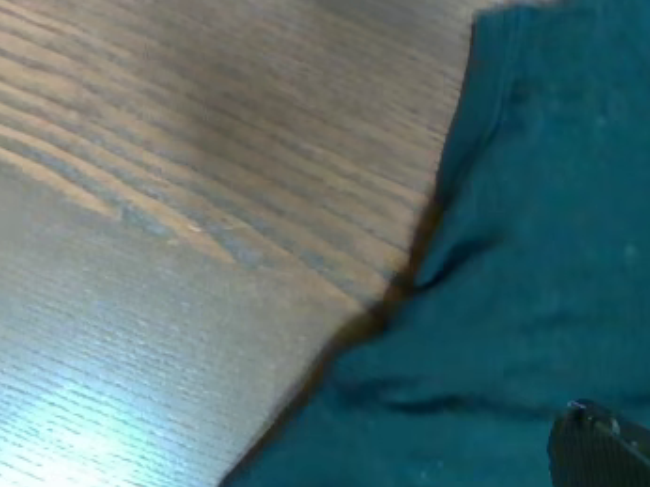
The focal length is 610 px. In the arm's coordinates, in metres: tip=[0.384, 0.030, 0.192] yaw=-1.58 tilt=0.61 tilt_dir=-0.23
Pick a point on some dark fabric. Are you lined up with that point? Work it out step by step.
Dark fabric: pixel (641, 275)
Going straight down, the gripper lands at: (201, 345)
Offset right in the image ≈ 0.235 m
Offset up in the image ≈ 0.037 m
Image right, in the arm's axes = (cos(yaw), sin(yaw)) = (cos(-1.58), sin(-1.58)) = (-0.009, -1.000)
Image up, in the arm's axes = (-sin(yaw), cos(yaw)) = (1.000, -0.009)
Move = offset right × image right + offset up × image up = 0.235 × (-0.009, -1.000) + 0.037 × (1.000, -0.009) = (0.035, -0.235) m
New position = tip + move = (0.384, 0.030) + (0.035, -0.235) = (0.419, -0.205) m
Distance to move = √(0.035² + (-0.235)²) = 0.238 m
Lined up (within 0.02 m)? 0.238 ≥ 0.02, so no
